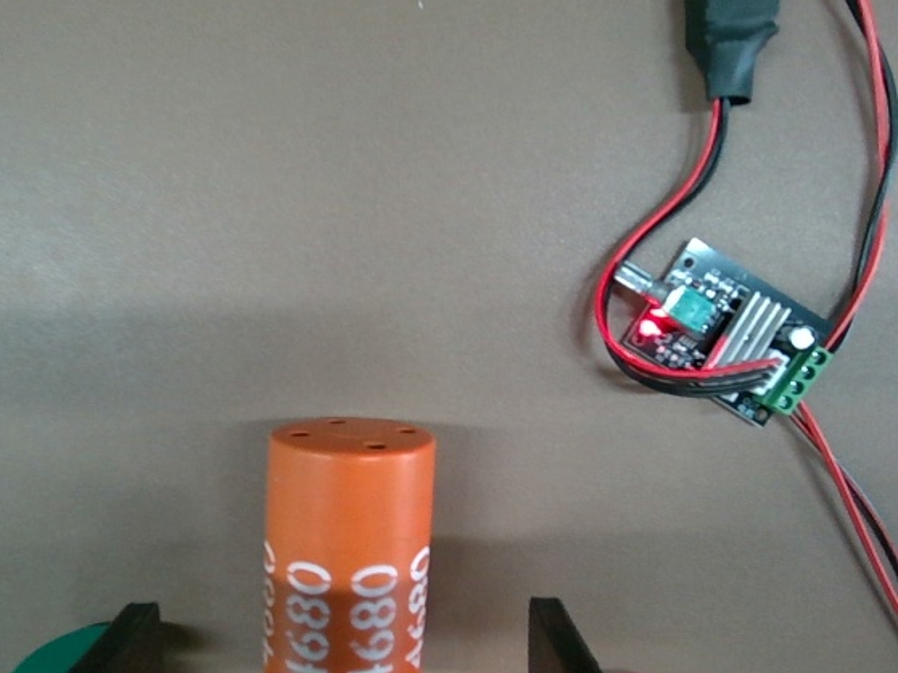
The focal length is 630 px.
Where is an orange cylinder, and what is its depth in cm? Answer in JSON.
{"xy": [348, 516], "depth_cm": 15.4}
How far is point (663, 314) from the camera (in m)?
0.176
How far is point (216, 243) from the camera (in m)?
0.185
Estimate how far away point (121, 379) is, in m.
0.191
